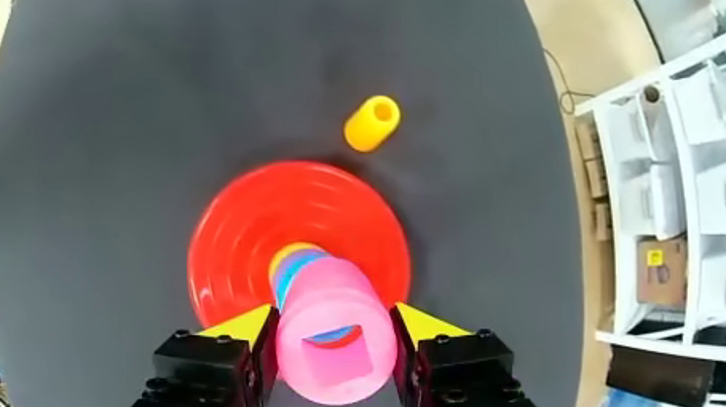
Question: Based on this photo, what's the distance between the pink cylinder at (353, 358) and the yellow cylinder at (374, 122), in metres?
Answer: 0.177

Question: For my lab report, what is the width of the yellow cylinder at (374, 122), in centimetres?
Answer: 3.0

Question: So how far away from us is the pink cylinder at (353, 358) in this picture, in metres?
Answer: 0.083

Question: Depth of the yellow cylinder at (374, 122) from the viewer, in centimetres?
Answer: 23.3

